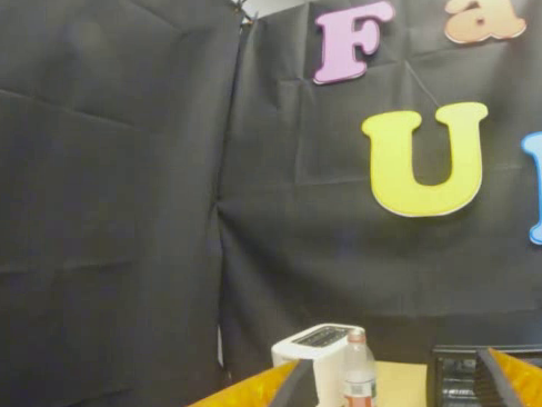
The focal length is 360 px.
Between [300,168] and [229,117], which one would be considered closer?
[300,168]

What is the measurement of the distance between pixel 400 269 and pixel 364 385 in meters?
0.401

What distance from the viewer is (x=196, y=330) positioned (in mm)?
1007

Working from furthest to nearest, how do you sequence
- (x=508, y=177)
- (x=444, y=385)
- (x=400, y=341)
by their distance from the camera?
1. (x=400, y=341)
2. (x=508, y=177)
3. (x=444, y=385)

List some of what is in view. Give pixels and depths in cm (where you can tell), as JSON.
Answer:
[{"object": "small bottle", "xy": [359, 394], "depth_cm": 54.0}, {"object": "black electric oven", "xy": [534, 357]}, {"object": "white toaster", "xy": [311, 354]}]

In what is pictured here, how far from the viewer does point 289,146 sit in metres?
1.113

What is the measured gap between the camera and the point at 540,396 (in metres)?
0.076

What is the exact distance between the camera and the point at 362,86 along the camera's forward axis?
1.006m

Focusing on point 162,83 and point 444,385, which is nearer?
point 444,385

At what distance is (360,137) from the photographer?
97.3 cm

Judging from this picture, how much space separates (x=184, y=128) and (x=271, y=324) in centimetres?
74.8

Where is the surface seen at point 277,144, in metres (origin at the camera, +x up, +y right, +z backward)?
(0.216, 0.014, -1.137)

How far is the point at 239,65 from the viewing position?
1326 millimetres

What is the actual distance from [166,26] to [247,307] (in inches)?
43.64

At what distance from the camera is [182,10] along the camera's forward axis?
45.24 inches

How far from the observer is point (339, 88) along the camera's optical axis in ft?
3.456

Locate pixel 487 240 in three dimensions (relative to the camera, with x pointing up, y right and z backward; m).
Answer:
(-0.106, 0.509, -0.729)

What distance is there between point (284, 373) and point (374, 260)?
32.14 inches
